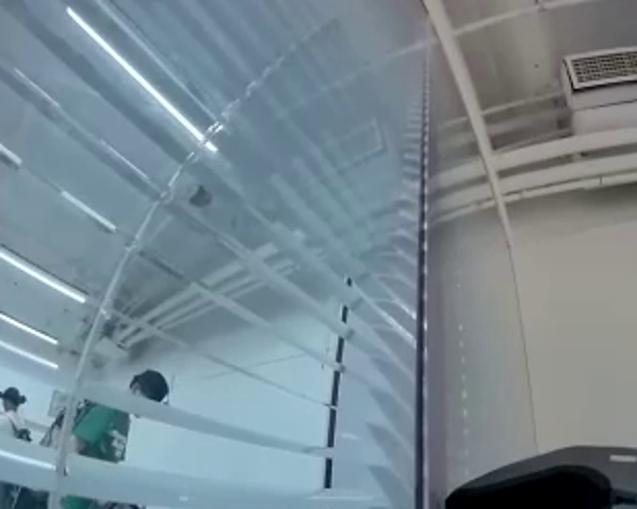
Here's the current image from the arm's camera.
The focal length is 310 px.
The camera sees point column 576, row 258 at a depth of 4.8 ft.
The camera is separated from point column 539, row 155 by 4.7 ft.
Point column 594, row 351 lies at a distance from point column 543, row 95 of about 5.3 ft.
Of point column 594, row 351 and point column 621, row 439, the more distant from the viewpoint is point column 594, row 351.
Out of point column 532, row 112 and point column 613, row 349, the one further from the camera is point column 532, row 112.
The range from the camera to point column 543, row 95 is 5.3 ft.
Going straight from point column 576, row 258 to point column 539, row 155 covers 2.2 ft.
